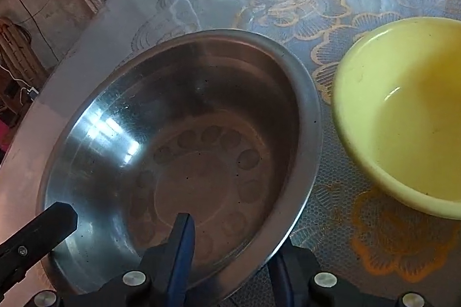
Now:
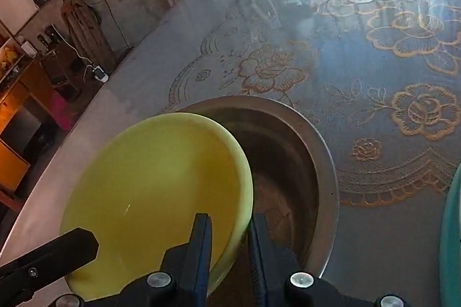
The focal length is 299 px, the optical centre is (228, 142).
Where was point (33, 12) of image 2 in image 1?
out of view
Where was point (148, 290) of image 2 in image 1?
on the gripper
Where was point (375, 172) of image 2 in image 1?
out of view
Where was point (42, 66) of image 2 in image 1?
out of view
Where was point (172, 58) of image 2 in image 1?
[72, 109]
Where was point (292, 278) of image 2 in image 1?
on the gripper
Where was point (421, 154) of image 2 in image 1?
hidden
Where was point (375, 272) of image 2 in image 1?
out of view
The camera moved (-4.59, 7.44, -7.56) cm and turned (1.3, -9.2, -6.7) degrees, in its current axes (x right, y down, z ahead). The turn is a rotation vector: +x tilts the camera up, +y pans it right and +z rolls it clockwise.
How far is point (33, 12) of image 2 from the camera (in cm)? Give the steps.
Match in image 1: out of view, so can't triangulate
Estimated depth ~ 180.7 cm
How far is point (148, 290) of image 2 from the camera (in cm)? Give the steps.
Match in image 1: it moves with the camera, so can't triangulate
Estimated depth ~ 7.2 cm
